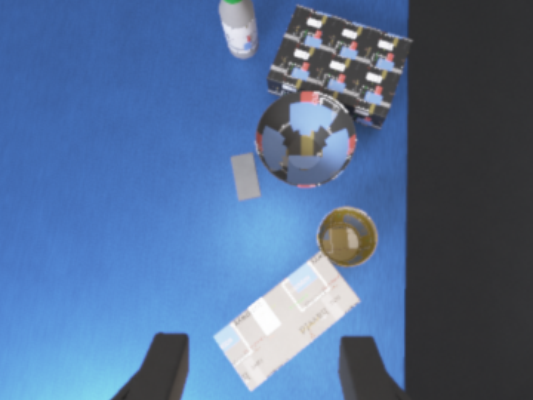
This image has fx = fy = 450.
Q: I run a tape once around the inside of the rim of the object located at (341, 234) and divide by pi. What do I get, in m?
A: 0.068 m
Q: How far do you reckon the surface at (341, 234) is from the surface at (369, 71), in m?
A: 0.229 m
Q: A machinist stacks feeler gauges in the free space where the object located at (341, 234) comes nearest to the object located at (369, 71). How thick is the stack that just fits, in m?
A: 0.140 m
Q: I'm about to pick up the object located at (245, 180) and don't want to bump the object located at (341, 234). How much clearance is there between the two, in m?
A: 0.097 m
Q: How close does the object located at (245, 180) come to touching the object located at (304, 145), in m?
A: 0.032 m
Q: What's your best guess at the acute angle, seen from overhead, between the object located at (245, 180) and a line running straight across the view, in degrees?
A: 79 degrees
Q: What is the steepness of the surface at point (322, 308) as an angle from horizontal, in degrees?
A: 0 degrees
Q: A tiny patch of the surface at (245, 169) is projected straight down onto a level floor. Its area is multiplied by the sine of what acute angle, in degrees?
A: 90 degrees
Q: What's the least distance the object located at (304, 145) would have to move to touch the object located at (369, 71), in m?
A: 0.010 m
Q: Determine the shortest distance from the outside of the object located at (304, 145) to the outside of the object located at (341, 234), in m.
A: 0.037 m
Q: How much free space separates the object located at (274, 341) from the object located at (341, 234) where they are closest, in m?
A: 0.014 m
